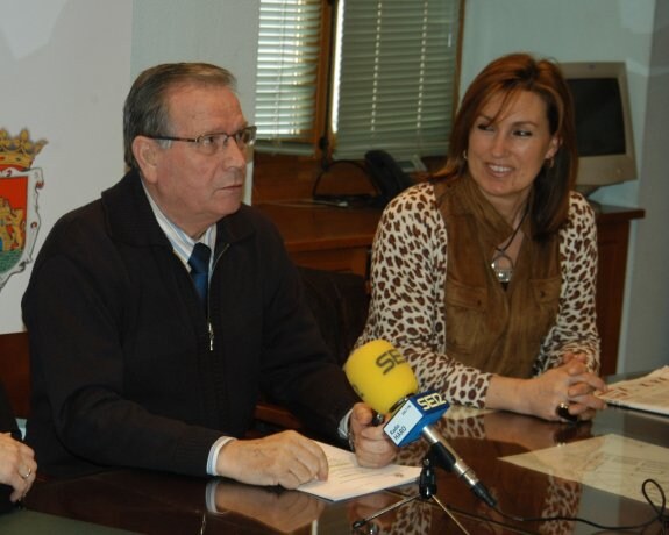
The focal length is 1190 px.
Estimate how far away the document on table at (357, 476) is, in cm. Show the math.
Edge pixels: (316, 443), (421, 469)
True size across the view ≈ 18.4 cm
Size in the image = √((421 - 316)² + (469 - 443)²) = 108 px
Depth = focal length · true size / size in the image = 1190 · 18.4 / 108 = 202.7 cm
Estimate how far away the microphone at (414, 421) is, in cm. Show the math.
Edge pixels: (350, 353), (495, 504)
True size across the view ≈ 35.3 cm
Size in the image = √((495 - 350)² + (504 - 353)²) = 209 px
Depth = focal length · true size / size in the image = 1190 · 35.3 / 209 = 201.0 cm
